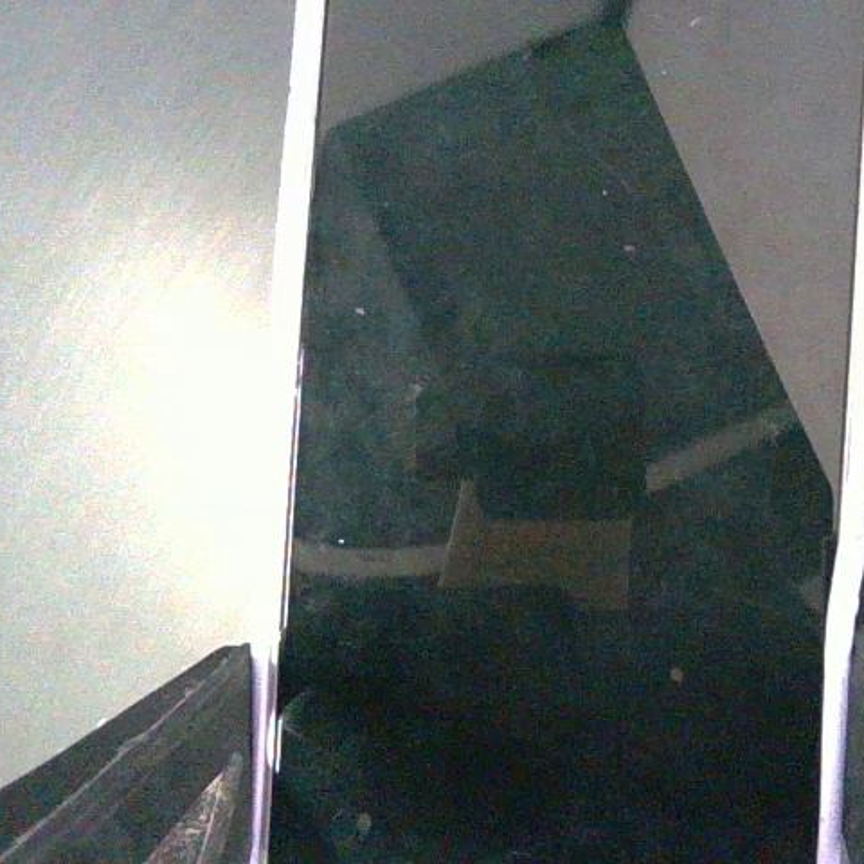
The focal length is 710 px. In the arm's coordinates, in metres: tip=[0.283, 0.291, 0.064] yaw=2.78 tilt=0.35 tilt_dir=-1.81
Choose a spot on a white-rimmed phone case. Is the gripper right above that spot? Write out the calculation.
White-rimmed phone case: at (297, 360)
Going straight down, the gripper lands at: (554, 561)
Offset right in the picture ≈ -0.055 m
Offset up in the picture ≈ 0.043 m
Picture right, in the arm's axes = (cos(yaw), sin(yaw)) = (cos(2.78), sin(2.78)) = (-0.935, 0.354)
Picture up, in the arm's axes = (-sin(yaw), cos(yaw)) = (-0.354, -0.935)
Move = offset right * picture right + offset up * picture up = -0.055 * (-0.935, 0.354) + 0.043 * (-0.354, -0.935) = (0.036, -0.060) m
Goal = tip + move = (0.283, 0.291) + (0.036, -0.060) = (0.319, 0.231) m
Length of the move = sqrt(0.036^2 + (-0.060)^2) = 0.070 m
Lined up (within 0.02 m)? 0.070 >= 0.02, so no
